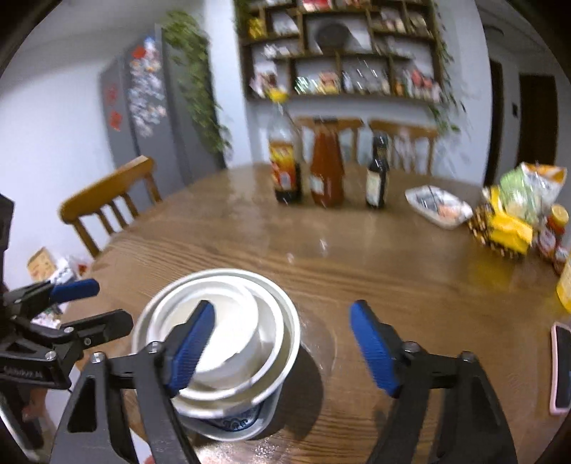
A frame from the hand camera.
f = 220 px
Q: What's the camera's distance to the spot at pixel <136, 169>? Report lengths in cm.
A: around 67 centimetres
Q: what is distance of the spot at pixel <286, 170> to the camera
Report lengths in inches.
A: around 17 inches
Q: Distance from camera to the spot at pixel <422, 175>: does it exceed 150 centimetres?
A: no
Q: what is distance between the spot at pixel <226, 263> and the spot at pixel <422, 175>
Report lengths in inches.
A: around 28 inches
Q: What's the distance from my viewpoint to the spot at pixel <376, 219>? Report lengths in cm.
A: around 42 centimetres
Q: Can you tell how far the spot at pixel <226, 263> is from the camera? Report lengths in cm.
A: around 35 centimetres
